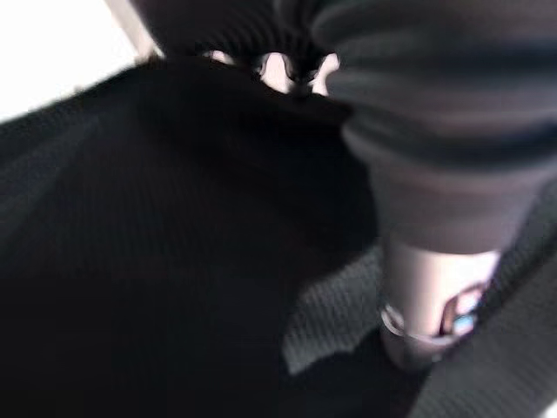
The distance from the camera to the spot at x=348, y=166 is 125 millimeters.
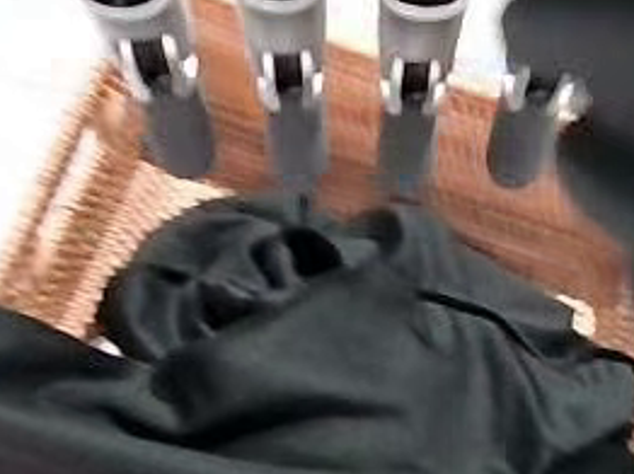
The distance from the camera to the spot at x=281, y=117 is 169 millimeters.
